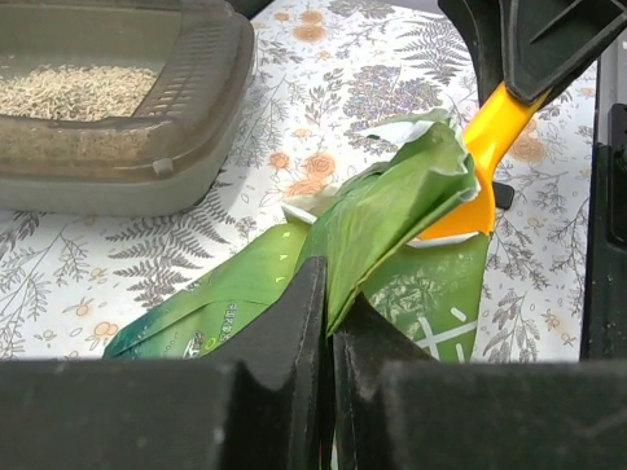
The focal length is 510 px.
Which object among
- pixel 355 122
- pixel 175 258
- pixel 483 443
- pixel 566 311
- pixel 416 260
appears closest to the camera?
pixel 483 443

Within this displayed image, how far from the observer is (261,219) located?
1.430 feet

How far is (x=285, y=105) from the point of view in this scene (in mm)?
534

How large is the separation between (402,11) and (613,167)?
351 millimetres

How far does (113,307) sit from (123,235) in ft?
0.228

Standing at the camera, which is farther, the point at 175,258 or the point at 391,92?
the point at 391,92

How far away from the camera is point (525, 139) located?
498 millimetres

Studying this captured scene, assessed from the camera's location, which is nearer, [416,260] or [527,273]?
[416,260]

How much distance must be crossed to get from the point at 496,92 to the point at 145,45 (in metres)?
0.436

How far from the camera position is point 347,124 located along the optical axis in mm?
513

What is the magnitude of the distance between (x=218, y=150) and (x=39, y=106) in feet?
0.641

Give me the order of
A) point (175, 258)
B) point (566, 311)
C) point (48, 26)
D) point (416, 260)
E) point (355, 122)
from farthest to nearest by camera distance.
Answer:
point (48, 26) > point (355, 122) > point (175, 258) > point (566, 311) > point (416, 260)

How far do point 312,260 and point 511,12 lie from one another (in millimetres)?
192

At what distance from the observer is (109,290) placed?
393 millimetres

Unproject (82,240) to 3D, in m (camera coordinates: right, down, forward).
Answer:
(-0.190, 0.004, 0.424)

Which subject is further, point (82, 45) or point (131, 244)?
point (82, 45)

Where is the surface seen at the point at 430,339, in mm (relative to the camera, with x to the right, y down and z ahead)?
(45, 40, 196)

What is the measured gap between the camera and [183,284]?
396 mm

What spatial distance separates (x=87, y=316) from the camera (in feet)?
1.244

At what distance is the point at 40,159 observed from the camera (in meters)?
0.373

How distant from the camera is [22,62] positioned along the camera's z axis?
0.575m

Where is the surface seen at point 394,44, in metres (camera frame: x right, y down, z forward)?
(0.100, -0.234, 0.610)
